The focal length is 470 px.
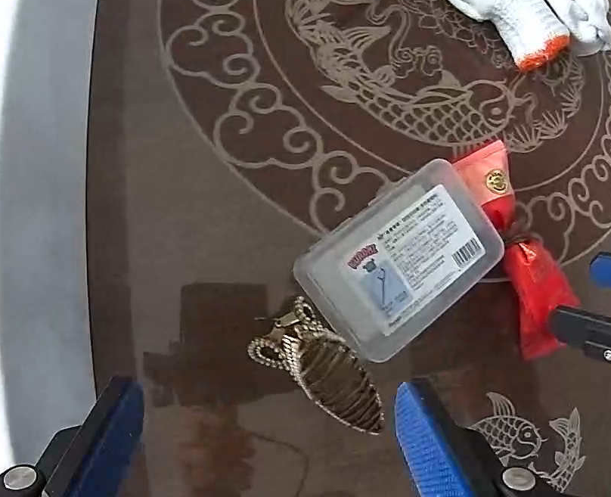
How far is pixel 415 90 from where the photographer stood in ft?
0.842

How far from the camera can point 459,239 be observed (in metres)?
0.213

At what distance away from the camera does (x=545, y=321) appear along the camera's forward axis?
0.229m

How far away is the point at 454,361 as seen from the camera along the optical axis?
241 millimetres

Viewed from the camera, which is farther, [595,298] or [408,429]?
[595,298]

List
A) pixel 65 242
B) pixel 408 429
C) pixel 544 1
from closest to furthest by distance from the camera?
pixel 408 429 → pixel 65 242 → pixel 544 1

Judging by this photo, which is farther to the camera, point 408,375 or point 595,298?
point 595,298

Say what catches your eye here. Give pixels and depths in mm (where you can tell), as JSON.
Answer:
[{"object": "gold beaded hair clip", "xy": [337, 376], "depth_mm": 185}, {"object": "clear plastic case", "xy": [396, 262]}, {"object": "white cardboard container", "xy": [34, 118], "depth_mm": 147}, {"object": "red tied packet", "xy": [525, 270], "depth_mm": 225}, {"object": "brown glass table", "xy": [200, 118]}]

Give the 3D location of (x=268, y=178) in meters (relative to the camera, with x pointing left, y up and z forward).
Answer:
(0.018, 0.035, 0.235)

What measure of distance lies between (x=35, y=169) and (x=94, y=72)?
10.4 centimetres

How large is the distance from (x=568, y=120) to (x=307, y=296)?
0.722 ft

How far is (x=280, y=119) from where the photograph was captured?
9.46 inches

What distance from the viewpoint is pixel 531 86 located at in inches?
10.78

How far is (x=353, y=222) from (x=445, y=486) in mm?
137

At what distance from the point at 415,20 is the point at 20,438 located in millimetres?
297

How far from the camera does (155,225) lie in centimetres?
22.3

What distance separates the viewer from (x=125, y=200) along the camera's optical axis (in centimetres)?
22.1

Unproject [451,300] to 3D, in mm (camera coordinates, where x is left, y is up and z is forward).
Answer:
(-68, -24, 209)
